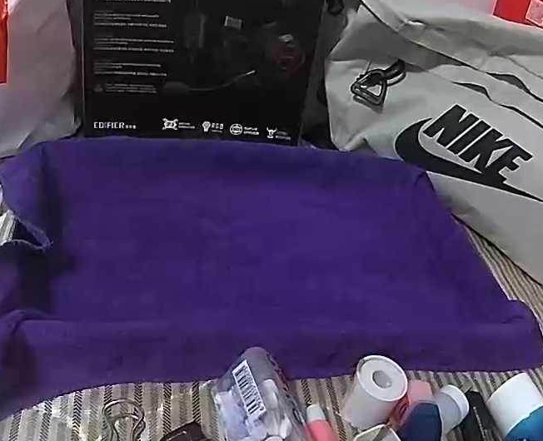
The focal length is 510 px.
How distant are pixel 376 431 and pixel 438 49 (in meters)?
0.350

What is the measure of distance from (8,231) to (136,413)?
0.183m

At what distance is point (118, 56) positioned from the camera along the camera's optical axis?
42.8 cm

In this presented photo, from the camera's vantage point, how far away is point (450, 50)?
0.445m

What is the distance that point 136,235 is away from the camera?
0.350m

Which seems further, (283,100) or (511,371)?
(283,100)

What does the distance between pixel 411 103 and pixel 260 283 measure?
24.1 cm

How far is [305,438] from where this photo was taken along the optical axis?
0.218m

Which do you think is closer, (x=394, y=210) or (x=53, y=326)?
(x=53, y=326)

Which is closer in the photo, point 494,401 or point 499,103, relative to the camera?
point 494,401

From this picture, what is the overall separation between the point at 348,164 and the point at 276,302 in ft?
0.575

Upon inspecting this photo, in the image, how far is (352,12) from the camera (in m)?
0.446

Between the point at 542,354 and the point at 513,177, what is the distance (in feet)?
0.495

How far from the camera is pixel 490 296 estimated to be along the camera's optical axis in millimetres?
345

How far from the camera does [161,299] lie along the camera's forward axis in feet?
1.003

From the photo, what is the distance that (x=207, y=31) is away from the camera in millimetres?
434

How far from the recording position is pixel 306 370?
10.97 inches

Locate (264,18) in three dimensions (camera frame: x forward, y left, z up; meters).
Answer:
(0.437, -0.003, 0.182)

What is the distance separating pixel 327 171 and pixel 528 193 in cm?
18.1

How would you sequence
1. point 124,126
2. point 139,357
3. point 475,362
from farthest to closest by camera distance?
point 124,126 → point 475,362 → point 139,357

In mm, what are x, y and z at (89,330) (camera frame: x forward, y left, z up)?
(234, 88, -53)

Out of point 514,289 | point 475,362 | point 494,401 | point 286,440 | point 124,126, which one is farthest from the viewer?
point 124,126

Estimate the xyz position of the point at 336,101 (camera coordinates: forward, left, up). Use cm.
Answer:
(50.0, -6.8, 11.9)
